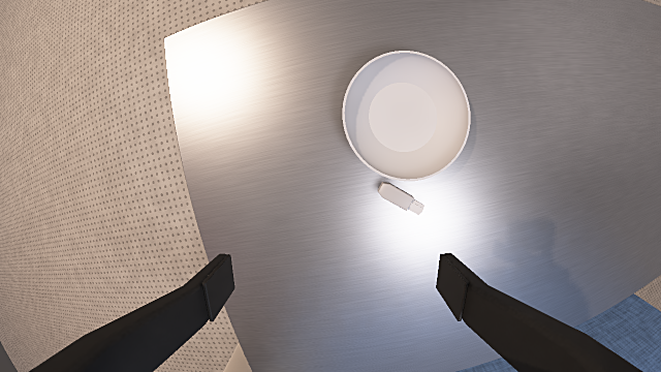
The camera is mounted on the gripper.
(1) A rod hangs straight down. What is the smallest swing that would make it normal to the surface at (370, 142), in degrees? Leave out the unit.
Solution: 37
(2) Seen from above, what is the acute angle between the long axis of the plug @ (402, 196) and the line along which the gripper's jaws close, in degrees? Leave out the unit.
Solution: 29
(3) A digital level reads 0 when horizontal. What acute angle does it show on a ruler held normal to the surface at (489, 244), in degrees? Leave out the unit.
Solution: 90
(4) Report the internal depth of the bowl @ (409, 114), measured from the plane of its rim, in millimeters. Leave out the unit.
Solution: 27
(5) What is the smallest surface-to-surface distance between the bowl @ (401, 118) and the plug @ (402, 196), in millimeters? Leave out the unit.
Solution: 14
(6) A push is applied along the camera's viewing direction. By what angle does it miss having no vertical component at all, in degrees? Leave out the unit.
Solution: 80
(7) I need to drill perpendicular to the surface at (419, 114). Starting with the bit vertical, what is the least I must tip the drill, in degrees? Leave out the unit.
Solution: 0
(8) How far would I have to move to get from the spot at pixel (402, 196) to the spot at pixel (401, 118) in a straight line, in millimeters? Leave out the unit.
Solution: 77
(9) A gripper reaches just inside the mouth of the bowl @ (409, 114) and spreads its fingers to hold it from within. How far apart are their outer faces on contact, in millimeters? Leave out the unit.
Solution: 116
